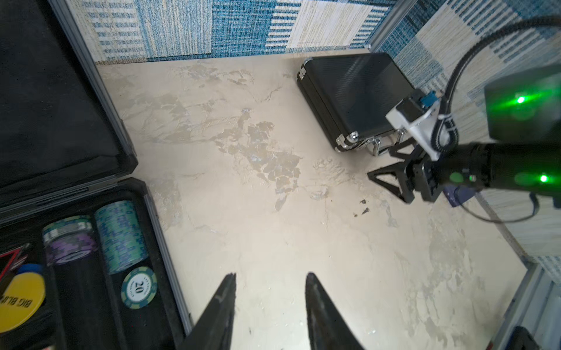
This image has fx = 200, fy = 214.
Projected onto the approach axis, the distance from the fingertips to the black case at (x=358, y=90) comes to 40.2 centimetres.
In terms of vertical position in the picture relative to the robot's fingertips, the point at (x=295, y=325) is further down.
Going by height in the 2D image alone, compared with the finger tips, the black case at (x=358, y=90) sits higher.
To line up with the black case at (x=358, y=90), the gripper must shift right.
